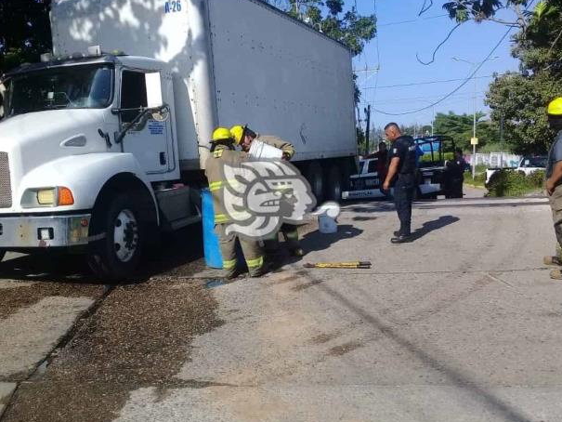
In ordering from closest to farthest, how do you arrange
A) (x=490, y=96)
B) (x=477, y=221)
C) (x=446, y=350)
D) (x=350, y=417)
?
(x=350, y=417), (x=446, y=350), (x=477, y=221), (x=490, y=96)

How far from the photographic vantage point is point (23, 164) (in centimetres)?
600

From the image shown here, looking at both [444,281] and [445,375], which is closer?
[445,375]

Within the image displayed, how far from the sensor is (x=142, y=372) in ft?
13.7

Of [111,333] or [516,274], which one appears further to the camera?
[516,274]

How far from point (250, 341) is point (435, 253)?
3.58m

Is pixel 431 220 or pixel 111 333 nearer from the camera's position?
pixel 111 333

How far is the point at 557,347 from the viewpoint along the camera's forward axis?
4265mm

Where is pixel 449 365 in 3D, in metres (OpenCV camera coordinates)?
(1.16, 1.07, 4.04)

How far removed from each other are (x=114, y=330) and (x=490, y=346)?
3103mm

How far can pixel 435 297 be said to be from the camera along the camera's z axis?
18.3 ft

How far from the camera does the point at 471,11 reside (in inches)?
501

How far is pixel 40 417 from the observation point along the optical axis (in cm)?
355

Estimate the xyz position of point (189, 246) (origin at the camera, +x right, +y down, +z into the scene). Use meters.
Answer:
(-1.40, 0.55, 8.96)

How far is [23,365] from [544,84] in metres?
30.5

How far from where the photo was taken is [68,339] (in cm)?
491

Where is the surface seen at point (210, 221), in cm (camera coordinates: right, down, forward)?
(-85, 13, 699)

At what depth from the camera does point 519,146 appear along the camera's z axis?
36.9 meters

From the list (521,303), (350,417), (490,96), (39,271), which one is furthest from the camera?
(490,96)

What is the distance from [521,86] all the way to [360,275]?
29428 mm

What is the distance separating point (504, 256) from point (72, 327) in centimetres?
501

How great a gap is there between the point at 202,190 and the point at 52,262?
2.57 metres

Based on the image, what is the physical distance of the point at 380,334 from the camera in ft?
15.4
